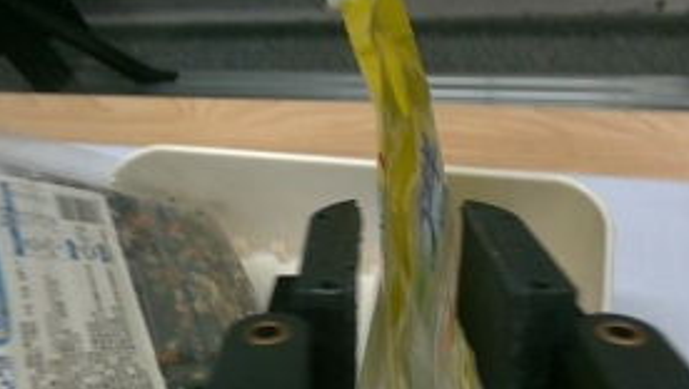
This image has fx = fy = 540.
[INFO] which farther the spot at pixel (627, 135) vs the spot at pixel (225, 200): spot at pixel (627, 135)
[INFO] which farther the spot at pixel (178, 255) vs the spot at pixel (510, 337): spot at pixel (178, 255)
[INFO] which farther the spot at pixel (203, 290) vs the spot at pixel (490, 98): spot at pixel (490, 98)
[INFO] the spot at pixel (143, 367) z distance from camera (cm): 19
